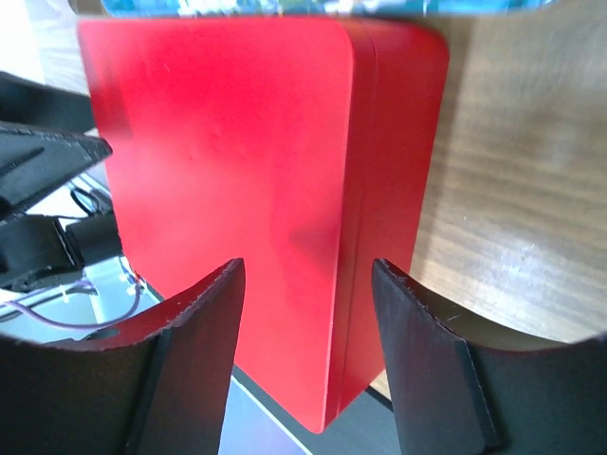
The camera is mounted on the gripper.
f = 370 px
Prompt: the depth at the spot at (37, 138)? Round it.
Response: 22 cm

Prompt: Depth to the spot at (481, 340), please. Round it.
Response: 7 cm

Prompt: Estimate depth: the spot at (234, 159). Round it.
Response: 18 cm

